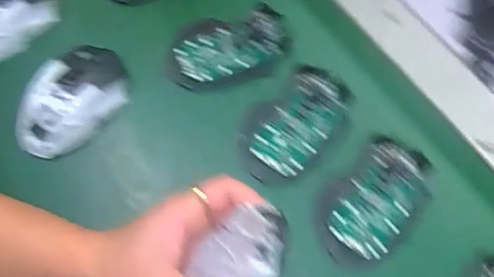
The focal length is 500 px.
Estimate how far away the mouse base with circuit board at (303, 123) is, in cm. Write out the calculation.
Edges: (338, 79), (251, 175)
True size: about 11.7 cm
Size in pixels = sqrt((338 - 251)^2 + (175 - 79)^2) = 130 px
Distance from the camera = focal length * true size / size in pixels = 500 * 11.7 / 130 = 45.0 cm
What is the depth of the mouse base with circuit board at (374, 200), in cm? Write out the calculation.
Edges: (419, 151), (334, 258)
True size: about 11.4 cm
Size in pixels = sqrt((419 - 334)^2 + (258 - 151)^2) = 137 px
Distance from the camera = focal length * true size / size in pixels = 500 * 11.4 / 137 = 41.6 cm
